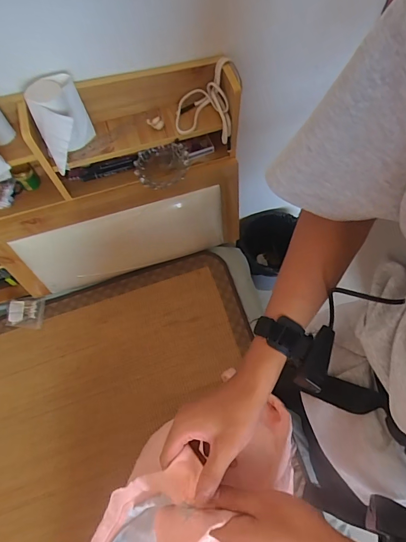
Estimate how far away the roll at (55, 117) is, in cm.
67.1
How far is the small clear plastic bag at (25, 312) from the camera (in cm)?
100.9
